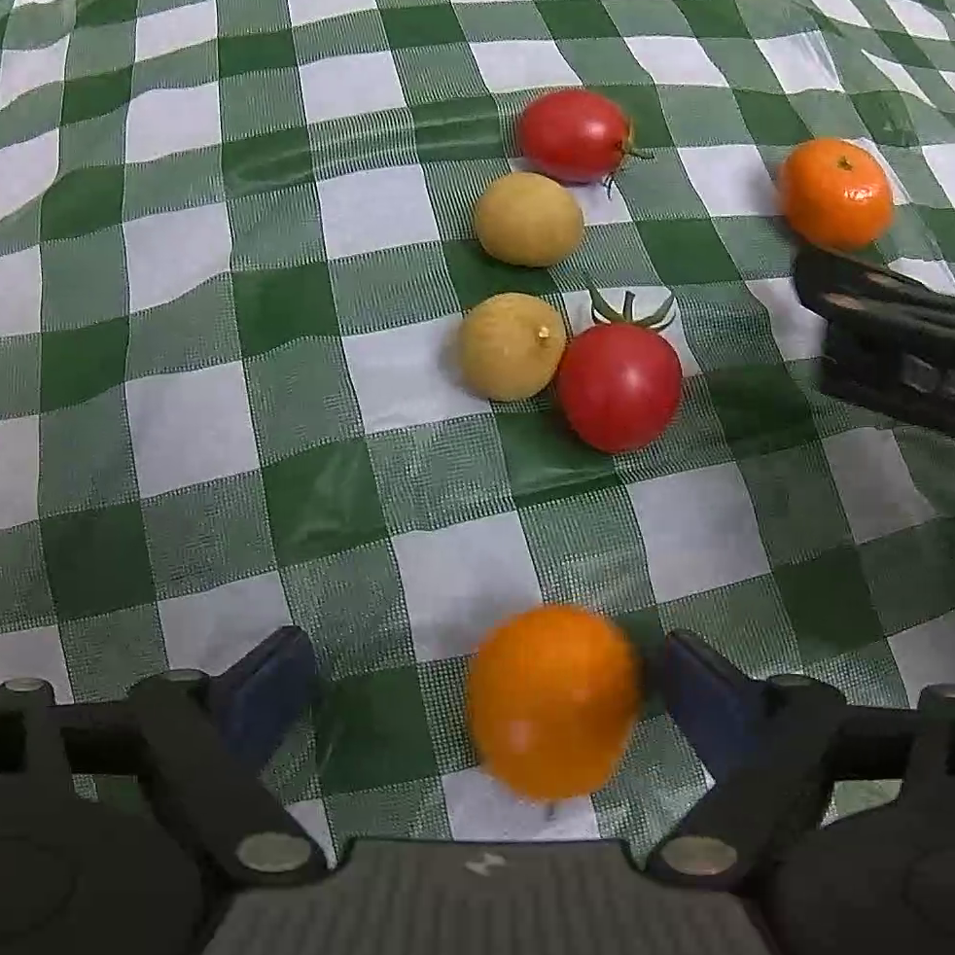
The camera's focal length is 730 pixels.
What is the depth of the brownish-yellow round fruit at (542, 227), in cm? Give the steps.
Physical size: about 3.0 cm
Edge pixels: (481, 197), (577, 245)
Size in the image = sqrt((577 - 481)^2 + (245 - 197)^2) = 107 px
Depth = focal length * physical size / size in the image = 730 * 3.0 / 107 = 20.5 cm
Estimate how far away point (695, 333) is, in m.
0.20
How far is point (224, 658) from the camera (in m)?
0.15
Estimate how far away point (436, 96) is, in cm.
21.9
